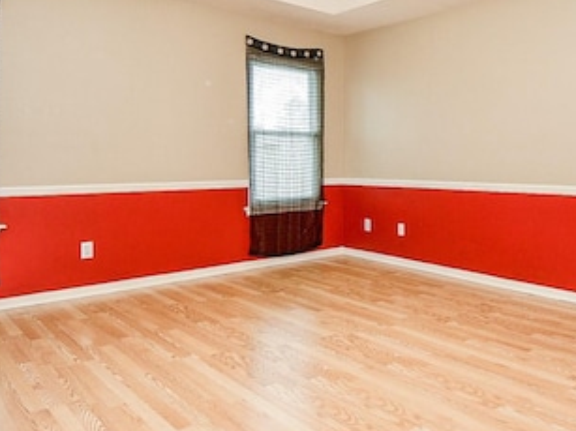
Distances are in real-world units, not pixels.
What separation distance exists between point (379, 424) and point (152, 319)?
1979 mm

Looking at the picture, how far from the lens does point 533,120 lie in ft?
12.4

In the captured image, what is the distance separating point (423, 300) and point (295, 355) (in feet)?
4.30

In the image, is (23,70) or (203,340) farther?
(23,70)

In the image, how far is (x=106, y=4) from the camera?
4.23 m

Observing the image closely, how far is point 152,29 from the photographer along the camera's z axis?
4.44 m

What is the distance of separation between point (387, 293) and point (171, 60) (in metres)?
2.63

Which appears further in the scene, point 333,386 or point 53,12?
point 53,12

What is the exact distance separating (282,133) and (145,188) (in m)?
1.35

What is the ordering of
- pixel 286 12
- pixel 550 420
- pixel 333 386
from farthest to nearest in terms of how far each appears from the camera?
1. pixel 286 12
2. pixel 333 386
3. pixel 550 420

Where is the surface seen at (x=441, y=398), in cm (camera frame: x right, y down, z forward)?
(69, 80, 234)

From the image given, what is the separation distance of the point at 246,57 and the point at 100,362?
294cm

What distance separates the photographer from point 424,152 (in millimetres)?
4736

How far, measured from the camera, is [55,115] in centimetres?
413

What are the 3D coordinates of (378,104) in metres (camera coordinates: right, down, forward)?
(0.92, -1.14, 5.18)

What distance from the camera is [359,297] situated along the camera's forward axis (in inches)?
160

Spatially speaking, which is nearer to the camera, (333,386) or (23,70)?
(333,386)

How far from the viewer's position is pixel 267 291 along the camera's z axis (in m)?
4.32

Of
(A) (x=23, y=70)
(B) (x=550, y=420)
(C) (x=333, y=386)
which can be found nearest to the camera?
(B) (x=550, y=420)

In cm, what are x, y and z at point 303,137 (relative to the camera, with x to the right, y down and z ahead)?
(17, -79, 526)

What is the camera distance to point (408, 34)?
189 inches

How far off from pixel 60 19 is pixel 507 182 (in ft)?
11.9

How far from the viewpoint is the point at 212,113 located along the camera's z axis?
478 cm
